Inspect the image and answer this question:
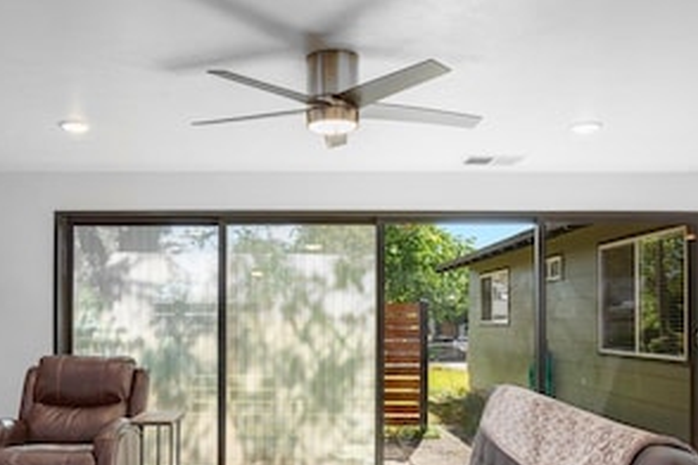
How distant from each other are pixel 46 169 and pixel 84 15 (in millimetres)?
3035

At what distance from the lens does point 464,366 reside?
26.9 ft

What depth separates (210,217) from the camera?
567cm

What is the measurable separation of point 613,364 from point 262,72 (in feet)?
17.0

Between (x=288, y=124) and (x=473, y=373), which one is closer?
(x=288, y=124)

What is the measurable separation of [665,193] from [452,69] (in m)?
3.09

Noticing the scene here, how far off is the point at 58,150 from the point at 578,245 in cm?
525

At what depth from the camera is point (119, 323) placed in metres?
5.64

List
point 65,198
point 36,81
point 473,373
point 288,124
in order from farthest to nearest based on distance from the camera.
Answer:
1. point 473,373
2. point 65,198
3. point 288,124
4. point 36,81

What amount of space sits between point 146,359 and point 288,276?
50.4 inches

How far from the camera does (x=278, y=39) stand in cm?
302

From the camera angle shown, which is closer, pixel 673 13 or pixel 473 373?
pixel 673 13

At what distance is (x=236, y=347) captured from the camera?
5.61 metres

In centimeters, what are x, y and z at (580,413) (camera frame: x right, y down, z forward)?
(85, 68, 268)

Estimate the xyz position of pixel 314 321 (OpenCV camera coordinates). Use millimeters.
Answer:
(-272, 704, 5659)

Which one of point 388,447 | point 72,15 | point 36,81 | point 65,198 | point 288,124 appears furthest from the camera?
point 388,447

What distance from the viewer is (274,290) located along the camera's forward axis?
5.68 meters

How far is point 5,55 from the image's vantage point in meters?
3.22

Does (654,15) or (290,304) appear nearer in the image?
(654,15)

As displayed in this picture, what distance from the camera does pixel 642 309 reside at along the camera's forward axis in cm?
667

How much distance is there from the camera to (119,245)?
5.73 metres

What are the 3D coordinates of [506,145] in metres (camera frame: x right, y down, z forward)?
(1.01, -0.53, 4.90)

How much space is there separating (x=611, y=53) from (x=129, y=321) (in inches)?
155
